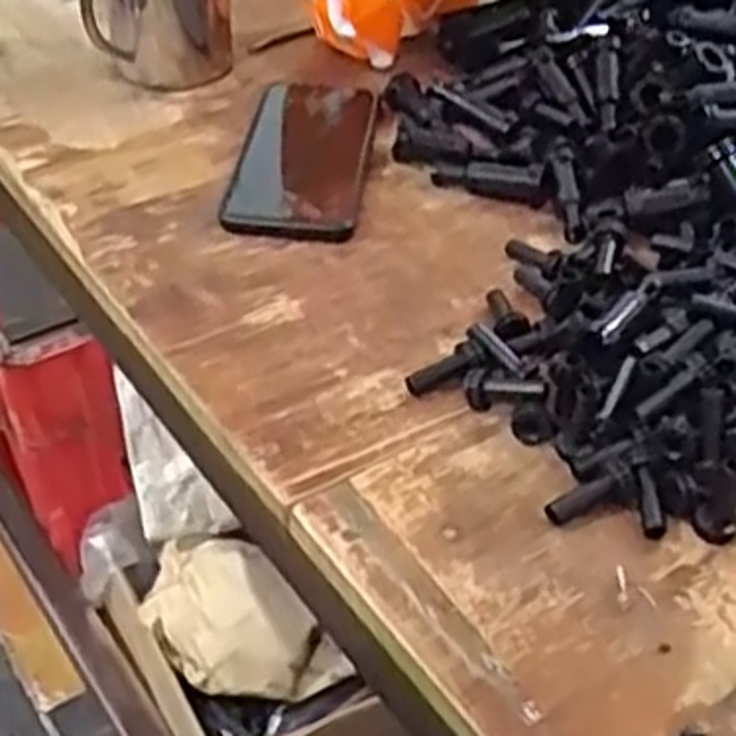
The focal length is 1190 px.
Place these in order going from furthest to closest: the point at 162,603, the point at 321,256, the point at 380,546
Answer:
the point at 162,603, the point at 321,256, the point at 380,546

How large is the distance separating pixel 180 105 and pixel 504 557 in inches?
15.67

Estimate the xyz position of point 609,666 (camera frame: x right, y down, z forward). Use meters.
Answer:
(0.089, 0.110, 0.447)

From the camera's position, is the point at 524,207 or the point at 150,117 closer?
the point at 524,207

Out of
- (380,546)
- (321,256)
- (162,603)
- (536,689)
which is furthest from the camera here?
(162,603)

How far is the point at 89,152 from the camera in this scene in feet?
2.325

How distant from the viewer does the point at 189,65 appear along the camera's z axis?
0.766m

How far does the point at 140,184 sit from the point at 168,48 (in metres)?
0.153

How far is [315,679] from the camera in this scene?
40.74 inches

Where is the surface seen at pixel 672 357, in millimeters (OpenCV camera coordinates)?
(136, -5, 532)

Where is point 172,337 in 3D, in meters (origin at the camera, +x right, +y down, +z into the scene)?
(-0.095, -0.015, 0.583)

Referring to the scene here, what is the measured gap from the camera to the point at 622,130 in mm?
678

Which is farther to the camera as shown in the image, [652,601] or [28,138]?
[28,138]

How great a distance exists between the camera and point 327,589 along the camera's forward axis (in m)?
0.502

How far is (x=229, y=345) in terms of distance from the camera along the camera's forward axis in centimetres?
57.6

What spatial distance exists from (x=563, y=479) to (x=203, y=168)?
0.297 meters

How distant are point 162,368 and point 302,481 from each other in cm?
10.2

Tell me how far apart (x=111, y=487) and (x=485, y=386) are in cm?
73.3

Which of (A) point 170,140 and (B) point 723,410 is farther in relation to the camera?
(A) point 170,140

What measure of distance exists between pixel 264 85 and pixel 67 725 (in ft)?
2.510

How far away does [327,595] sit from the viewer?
1.654 feet

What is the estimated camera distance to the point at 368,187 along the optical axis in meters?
0.680

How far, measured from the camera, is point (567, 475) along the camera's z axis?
0.517 m
